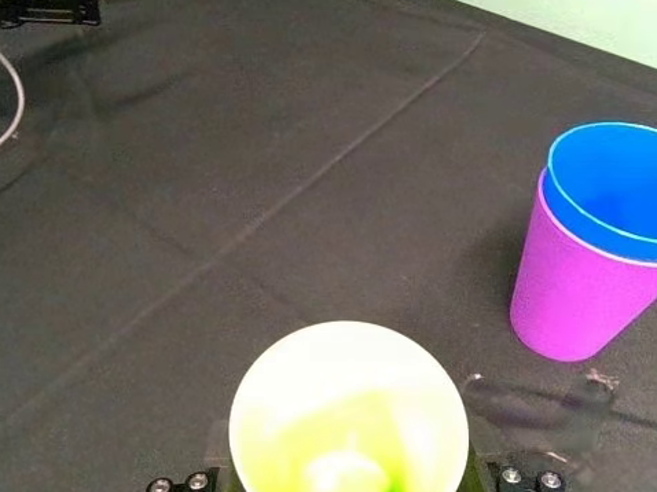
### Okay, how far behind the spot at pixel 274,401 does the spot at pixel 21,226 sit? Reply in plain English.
Estimated 5.4 inches.

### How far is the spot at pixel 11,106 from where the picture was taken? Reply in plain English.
Close to 15.0 inches.

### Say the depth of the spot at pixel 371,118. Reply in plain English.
About 14.7 inches from the camera.

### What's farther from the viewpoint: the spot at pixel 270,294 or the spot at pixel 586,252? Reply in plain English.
The spot at pixel 270,294 is deeper.

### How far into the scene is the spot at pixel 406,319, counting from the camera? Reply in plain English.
Maybe 10.4 inches.

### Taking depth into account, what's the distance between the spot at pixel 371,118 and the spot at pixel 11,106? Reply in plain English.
Roughly 10.1 inches in a straight line.

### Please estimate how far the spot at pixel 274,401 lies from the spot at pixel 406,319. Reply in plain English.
Around 4.4 inches, point to point.

